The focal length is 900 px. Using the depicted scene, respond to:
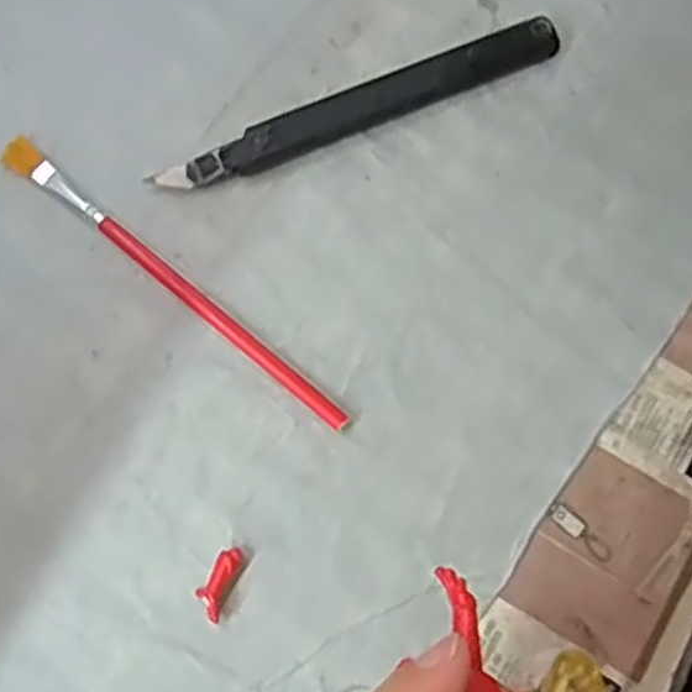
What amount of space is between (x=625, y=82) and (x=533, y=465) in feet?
0.47

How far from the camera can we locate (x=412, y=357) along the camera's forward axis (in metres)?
0.31

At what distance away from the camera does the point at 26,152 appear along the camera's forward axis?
30.9 centimetres

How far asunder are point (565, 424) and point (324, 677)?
11.3 centimetres

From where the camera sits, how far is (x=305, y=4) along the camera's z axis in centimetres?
33.0

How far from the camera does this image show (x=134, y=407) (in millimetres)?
299

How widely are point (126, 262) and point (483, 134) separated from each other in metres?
0.13

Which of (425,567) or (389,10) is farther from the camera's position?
(389,10)

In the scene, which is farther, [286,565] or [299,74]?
[299,74]

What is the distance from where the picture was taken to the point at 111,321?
30.4 centimetres

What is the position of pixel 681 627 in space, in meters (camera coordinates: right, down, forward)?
(0.108, 0.090, 0.300)

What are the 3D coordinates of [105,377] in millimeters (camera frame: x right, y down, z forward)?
(-81, 11, 300)

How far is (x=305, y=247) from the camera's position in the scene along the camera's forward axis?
312mm

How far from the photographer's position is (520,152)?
1.056 feet

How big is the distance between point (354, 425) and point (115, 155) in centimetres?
12.7

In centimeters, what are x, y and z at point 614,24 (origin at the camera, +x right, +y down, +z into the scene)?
(9.8, -11.7, 33.1)

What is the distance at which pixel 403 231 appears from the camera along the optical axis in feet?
1.03

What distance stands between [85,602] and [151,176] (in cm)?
14.5

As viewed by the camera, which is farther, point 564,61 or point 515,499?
point 564,61

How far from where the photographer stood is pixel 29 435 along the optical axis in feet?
0.97

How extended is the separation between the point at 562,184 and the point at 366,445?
0.379 ft
